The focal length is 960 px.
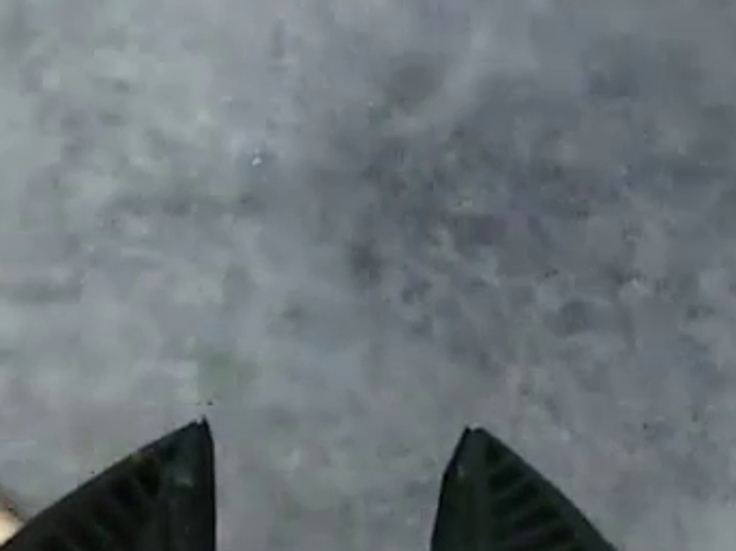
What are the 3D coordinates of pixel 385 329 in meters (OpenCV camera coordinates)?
(0.003, 0.009, 0.169)

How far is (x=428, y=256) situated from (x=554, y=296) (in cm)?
2.4

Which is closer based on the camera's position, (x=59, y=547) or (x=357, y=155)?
(x=59, y=547)

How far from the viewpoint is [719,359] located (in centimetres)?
17.8

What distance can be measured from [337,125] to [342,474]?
6.2 centimetres

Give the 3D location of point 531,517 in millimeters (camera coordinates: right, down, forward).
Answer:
(18, 27, 109)

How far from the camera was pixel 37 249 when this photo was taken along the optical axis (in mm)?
159

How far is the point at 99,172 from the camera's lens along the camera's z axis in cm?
15.9

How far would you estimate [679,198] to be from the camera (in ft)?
0.56

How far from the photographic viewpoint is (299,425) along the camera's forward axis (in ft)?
0.56

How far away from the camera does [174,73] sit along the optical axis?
159 mm

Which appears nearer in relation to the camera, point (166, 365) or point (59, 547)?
point (59, 547)

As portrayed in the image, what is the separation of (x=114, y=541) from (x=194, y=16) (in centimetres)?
9.1

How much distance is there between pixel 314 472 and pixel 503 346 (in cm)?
4.0

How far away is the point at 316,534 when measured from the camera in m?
0.17

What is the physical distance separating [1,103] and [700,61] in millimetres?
116

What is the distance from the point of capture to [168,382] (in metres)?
0.17

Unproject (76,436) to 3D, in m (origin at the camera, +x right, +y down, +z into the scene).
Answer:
(-0.051, 0.028, 0.165)

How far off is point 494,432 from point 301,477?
3.5 cm

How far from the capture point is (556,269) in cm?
17.1

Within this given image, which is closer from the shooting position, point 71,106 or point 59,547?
point 59,547
